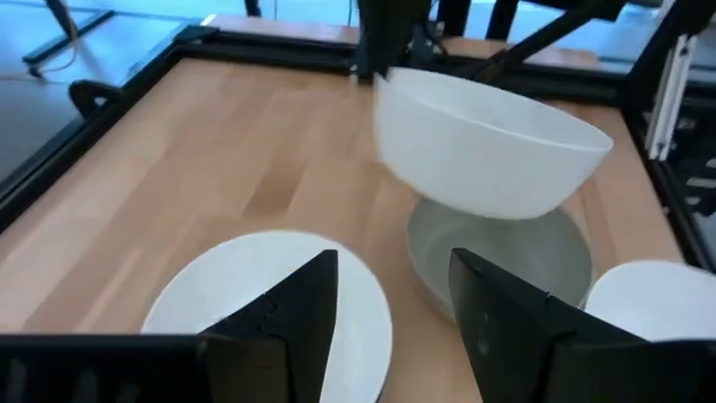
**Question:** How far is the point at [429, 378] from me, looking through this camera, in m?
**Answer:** 0.295 metres from the camera.

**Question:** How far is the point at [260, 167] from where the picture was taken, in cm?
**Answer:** 44.5 centimetres or so.

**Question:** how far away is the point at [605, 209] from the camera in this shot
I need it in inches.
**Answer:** It's roughly 16.2 inches from the lens.

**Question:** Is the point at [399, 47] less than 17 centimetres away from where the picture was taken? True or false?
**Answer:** False.

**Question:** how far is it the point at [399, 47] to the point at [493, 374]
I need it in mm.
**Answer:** I'd say 214 millimetres.

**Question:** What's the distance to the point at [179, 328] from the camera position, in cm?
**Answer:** Approximately 26.2 centimetres.

